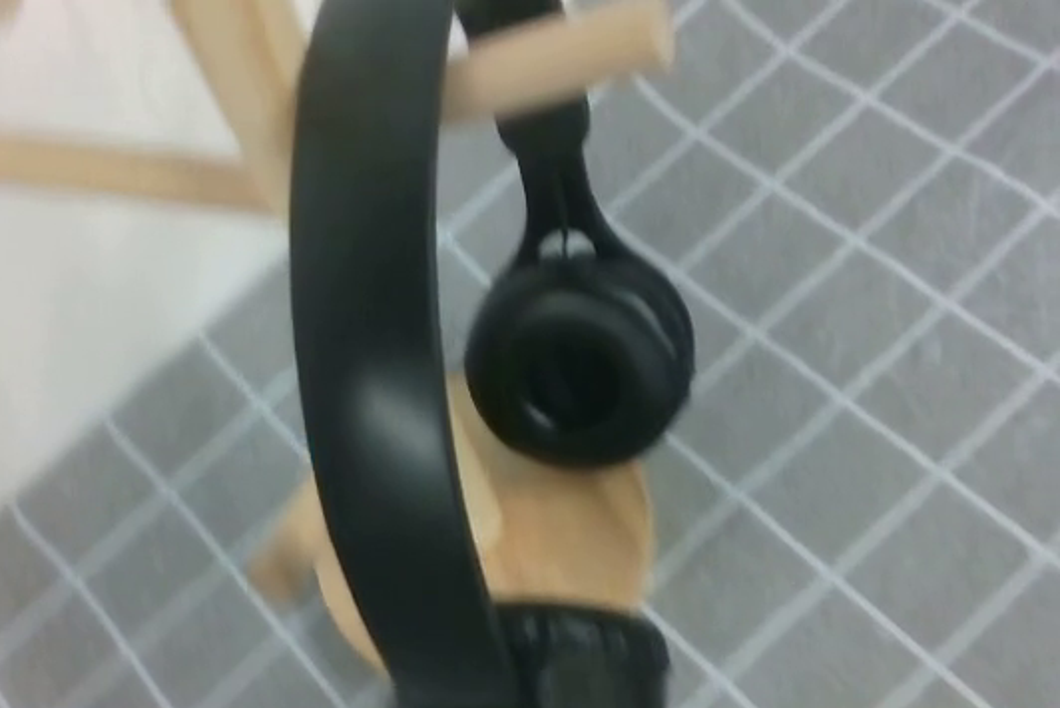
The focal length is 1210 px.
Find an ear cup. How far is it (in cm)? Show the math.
Pixel: (578, 350)
Edge pixels: (465, 366), (694, 359)
Size in the image = √((694 - 465)² + (366 - 359)²) = 229 px
True size ≈ 6.6 cm
Depth = focal length × true size / size in the image = 1210 × 6.6 / 229 = 34.9 cm
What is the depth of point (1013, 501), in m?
0.34
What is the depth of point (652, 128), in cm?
43.9
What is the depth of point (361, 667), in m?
0.39
